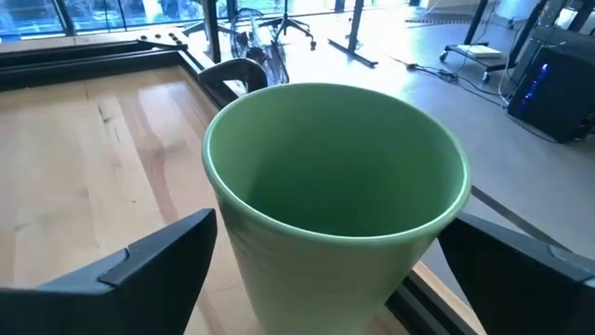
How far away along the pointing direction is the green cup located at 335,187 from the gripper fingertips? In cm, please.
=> 2.9 centimeters
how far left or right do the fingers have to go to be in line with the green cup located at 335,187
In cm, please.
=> right by 0.4 centimeters
